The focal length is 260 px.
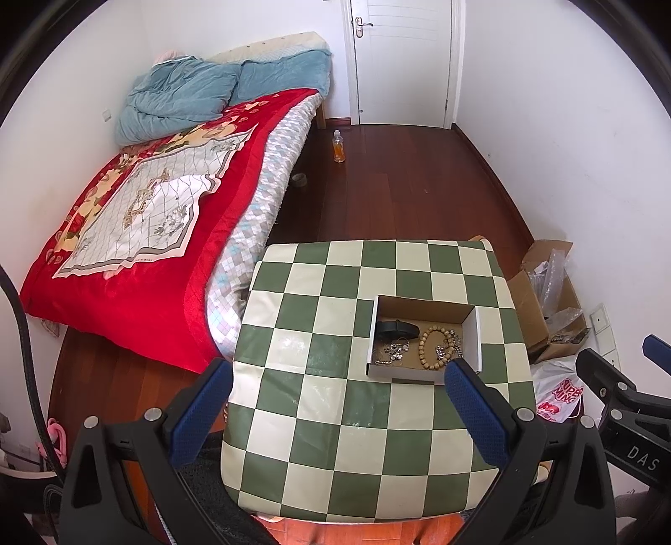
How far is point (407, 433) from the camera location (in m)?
0.36

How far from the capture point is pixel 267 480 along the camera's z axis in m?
0.33

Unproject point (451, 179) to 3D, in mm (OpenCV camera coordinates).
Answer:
(759, -699, 1492)

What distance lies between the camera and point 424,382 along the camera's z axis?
410 mm

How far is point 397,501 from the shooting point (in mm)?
297

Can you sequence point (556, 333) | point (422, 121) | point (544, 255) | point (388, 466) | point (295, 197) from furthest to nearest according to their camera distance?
1. point (422, 121)
2. point (295, 197)
3. point (544, 255)
4. point (556, 333)
5. point (388, 466)

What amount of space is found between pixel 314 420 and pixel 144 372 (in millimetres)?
1010

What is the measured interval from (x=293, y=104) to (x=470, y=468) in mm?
1701

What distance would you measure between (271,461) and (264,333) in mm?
248

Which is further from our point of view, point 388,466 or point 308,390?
point 308,390

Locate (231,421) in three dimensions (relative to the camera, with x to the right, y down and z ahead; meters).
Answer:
(-0.193, 0.250, 0.392)

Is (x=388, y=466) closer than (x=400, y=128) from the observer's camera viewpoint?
Yes

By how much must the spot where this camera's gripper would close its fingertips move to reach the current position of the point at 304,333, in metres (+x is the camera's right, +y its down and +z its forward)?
(-0.063, 0.060, 0.353)

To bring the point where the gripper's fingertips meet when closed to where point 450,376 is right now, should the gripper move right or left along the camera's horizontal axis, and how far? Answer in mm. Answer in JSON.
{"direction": "right", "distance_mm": 48}

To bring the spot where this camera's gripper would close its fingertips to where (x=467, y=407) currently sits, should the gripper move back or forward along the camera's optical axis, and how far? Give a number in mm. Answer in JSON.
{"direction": "back", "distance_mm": 51}

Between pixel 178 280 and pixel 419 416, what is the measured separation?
56.5 cm

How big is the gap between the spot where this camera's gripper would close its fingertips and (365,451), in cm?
33.0

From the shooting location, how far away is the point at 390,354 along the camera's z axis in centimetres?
44.5

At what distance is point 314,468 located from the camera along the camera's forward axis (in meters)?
0.34

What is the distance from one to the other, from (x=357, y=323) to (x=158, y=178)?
1.11m

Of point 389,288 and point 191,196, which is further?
point 191,196

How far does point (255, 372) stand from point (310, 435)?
156 mm

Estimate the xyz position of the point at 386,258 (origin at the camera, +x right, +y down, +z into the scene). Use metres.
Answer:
(0.109, -0.059, 0.570)

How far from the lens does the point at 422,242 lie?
58.7cm

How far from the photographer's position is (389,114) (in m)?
1.97

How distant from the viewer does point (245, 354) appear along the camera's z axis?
0.47m

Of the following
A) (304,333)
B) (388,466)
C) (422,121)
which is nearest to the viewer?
(388,466)
